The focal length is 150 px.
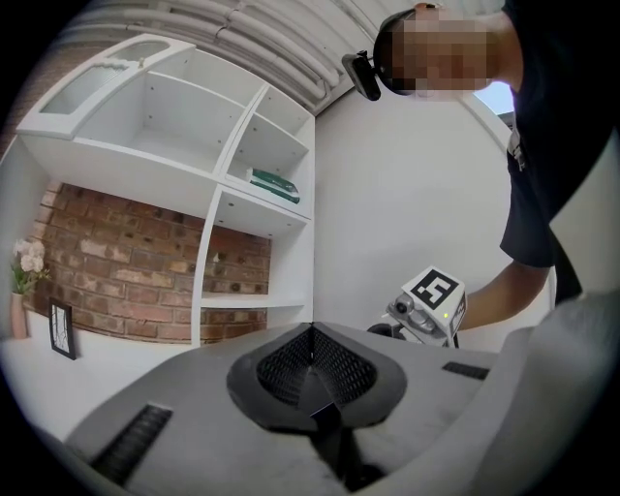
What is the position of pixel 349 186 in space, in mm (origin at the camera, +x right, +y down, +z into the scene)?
(230, -365, 823)

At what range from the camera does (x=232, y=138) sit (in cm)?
31.9

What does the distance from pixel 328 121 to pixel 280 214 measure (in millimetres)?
1328

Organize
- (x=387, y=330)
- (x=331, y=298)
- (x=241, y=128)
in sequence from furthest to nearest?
(x=331, y=298) → (x=241, y=128) → (x=387, y=330)

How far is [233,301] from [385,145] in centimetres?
100.4

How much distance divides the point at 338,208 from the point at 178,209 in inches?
30.38

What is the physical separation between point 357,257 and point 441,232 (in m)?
0.384

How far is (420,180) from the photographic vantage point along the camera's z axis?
53.8 cm

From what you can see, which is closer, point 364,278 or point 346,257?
point 364,278

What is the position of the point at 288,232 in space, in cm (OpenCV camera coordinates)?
(-8.3, -5.3, 53.1)

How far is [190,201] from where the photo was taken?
34.6cm

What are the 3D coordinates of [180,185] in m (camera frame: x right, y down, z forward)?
(-0.322, -0.153, 0.274)

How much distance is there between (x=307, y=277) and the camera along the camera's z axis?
432mm

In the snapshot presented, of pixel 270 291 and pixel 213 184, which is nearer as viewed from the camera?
pixel 213 184

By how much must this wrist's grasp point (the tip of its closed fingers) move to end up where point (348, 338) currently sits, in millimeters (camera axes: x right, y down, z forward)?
(15, 3, -30)

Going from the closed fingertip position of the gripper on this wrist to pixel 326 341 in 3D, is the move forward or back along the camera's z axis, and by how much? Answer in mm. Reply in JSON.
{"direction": "back", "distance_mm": 24}

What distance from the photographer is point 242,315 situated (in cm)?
55.0

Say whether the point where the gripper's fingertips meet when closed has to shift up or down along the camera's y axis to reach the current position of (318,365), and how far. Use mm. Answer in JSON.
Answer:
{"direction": "down", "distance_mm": 34}

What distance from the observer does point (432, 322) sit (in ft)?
0.484

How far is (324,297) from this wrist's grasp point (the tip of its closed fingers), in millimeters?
722

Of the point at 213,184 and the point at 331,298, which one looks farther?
the point at 331,298

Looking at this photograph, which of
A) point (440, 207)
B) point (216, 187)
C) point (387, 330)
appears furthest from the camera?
point (440, 207)

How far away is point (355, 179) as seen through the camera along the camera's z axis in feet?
2.630

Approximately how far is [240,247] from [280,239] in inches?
7.64

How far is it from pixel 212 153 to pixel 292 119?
463 millimetres

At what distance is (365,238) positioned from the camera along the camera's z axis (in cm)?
69.1

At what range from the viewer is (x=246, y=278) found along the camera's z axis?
59.7 centimetres
